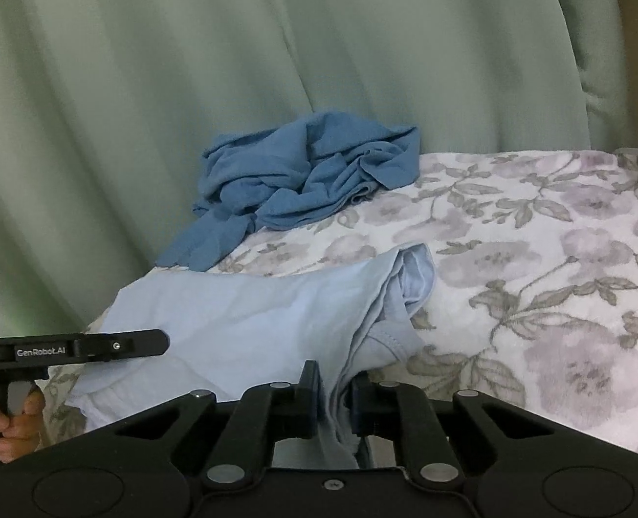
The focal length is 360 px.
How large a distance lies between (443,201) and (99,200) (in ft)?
1.721

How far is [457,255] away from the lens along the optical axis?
27.4 cm

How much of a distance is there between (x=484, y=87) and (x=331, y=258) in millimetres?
305

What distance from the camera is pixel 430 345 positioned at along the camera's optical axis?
0.679 ft

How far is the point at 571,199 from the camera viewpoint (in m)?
0.279

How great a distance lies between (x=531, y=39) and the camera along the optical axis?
301 mm

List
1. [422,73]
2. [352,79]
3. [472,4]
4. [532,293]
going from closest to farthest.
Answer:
[532,293]
[472,4]
[422,73]
[352,79]

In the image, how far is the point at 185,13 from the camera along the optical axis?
50.8cm

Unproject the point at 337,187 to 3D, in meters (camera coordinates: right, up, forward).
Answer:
(0.023, 0.090, 0.454)

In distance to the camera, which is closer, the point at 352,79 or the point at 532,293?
the point at 532,293

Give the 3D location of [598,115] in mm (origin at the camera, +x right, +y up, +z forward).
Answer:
(324, 175, 309)

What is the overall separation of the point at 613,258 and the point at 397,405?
0.226m

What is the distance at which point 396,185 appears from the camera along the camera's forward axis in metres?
0.428

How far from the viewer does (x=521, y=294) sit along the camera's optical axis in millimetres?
210

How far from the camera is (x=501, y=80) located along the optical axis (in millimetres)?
372

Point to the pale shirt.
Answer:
[252,324]

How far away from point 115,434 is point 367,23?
0.498 metres

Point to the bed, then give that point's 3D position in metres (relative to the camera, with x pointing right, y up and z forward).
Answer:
(574, 255), at (0.186, 0.005, 0.219)

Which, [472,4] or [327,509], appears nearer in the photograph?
[327,509]
